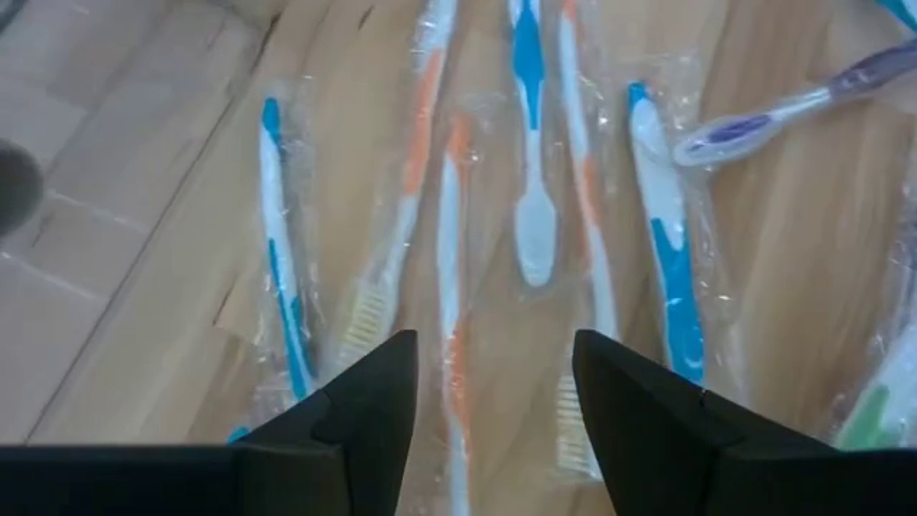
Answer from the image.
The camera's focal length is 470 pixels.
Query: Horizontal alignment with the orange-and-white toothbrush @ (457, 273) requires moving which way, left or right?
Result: left
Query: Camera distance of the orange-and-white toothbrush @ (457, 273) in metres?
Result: 0.166 m
